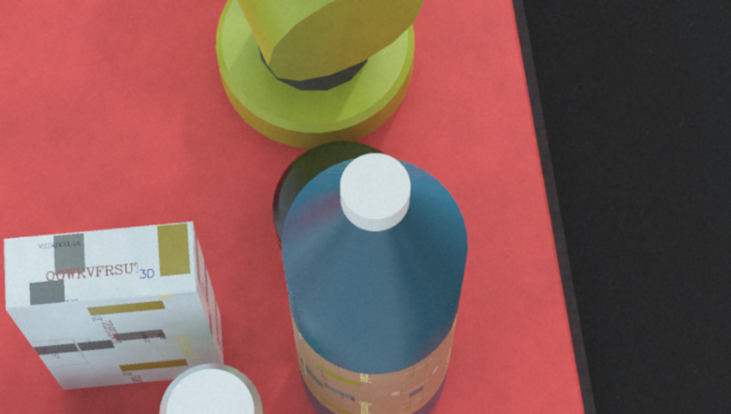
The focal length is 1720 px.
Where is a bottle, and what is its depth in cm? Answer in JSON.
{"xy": [374, 285], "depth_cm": 77.5}
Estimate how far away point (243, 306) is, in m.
1.043
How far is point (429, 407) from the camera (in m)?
1.006
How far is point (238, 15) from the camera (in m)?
1.069
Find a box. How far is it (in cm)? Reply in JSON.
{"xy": [115, 304], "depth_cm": 87.2}
